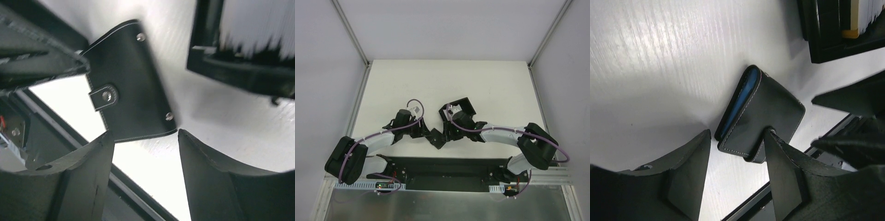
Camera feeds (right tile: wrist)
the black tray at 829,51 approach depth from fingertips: 6 centimetres
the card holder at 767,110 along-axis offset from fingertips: 3 centimetres
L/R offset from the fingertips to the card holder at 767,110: Right by 3 centimetres
